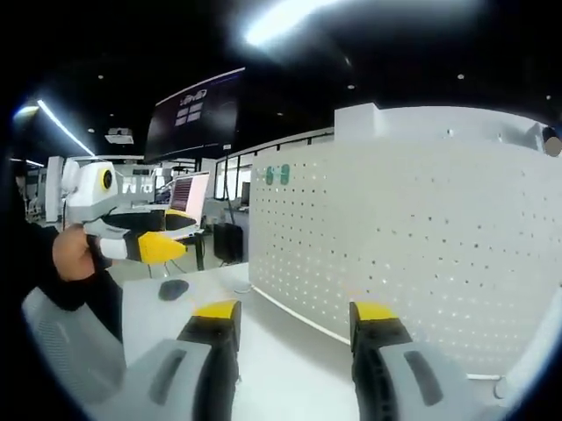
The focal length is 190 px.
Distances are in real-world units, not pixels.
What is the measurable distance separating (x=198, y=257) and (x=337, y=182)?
30.95 inches

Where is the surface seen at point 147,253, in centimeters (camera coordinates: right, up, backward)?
(-13.5, -3.6, -13.1)

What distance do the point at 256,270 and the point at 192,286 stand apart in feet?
0.672

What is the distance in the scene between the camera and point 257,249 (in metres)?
0.473

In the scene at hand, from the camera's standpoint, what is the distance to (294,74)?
2112mm

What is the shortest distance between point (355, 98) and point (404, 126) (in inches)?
34.44

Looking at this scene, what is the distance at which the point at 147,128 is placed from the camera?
3.176 meters

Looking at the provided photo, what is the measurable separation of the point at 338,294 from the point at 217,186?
6475 millimetres

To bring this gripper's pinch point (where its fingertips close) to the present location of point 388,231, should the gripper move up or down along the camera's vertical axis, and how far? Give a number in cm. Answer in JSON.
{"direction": "up", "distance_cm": 3.3}

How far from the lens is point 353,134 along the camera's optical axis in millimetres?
2601

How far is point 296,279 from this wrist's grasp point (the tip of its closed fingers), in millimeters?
262

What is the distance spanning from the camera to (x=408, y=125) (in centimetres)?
207.5

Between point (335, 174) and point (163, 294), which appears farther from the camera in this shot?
point (163, 294)

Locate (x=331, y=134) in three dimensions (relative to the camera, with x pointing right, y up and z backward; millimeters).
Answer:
(796, 1661, -3505)

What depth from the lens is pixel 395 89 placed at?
1.860m

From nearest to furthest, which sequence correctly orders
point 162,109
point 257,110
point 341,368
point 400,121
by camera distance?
point 341,368
point 162,109
point 400,121
point 257,110

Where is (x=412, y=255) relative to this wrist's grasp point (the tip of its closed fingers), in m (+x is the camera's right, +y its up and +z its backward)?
(0.155, -0.001, -0.088)

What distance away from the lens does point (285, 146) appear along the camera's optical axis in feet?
14.837

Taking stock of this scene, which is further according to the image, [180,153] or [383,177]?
[180,153]

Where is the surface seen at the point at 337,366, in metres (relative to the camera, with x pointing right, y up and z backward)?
(0.075, -0.253, -0.228)

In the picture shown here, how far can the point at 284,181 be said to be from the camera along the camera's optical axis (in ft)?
1.278

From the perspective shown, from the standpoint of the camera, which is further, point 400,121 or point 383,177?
point 400,121

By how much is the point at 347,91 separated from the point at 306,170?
2.736 metres

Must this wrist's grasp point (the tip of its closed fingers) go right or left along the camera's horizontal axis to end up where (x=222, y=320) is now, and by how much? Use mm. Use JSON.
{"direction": "left", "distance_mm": 45}

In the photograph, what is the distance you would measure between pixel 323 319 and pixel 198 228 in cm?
56.6

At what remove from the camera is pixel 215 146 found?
1.873 feet

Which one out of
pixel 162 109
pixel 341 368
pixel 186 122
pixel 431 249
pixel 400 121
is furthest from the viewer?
pixel 400 121
